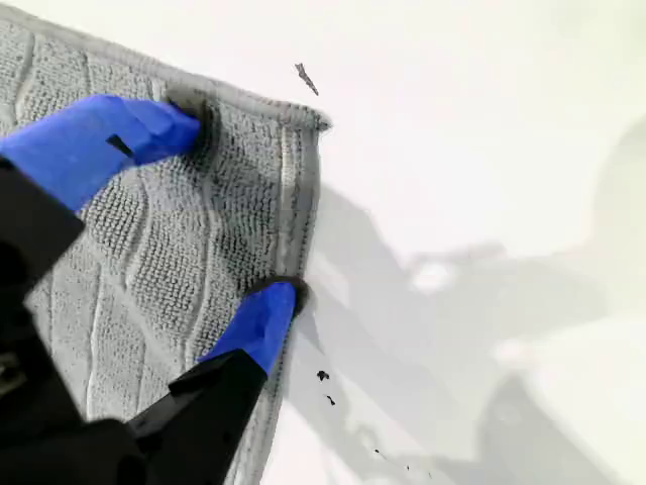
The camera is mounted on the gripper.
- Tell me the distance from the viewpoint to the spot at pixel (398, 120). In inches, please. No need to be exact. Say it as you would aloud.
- five inches
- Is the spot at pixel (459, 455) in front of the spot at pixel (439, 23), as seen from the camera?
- no
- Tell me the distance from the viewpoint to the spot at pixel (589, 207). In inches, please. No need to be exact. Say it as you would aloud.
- four inches
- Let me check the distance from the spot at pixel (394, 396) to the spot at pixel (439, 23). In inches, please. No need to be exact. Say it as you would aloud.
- four inches
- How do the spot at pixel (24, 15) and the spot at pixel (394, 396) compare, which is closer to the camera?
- the spot at pixel (394, 396)
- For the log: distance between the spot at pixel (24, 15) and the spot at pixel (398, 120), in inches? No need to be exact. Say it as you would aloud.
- six inches
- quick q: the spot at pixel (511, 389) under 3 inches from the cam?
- no
